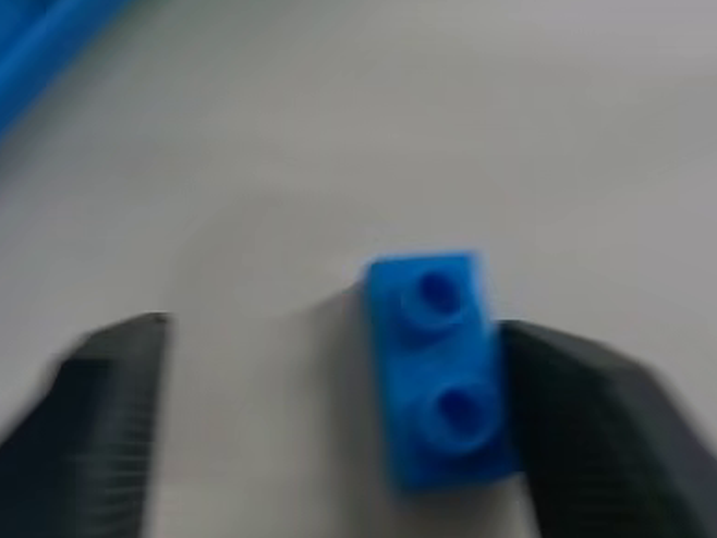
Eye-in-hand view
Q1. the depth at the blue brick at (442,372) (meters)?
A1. Around 0.095 m

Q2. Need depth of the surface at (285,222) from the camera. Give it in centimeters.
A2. Around 11.0 cm

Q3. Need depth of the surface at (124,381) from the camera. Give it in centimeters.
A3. Around 7.5 cm

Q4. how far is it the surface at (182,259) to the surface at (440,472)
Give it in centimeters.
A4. Around 4.7 cm

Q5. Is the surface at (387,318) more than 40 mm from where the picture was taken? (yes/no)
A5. Yes

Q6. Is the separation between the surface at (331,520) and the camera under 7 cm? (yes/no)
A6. No

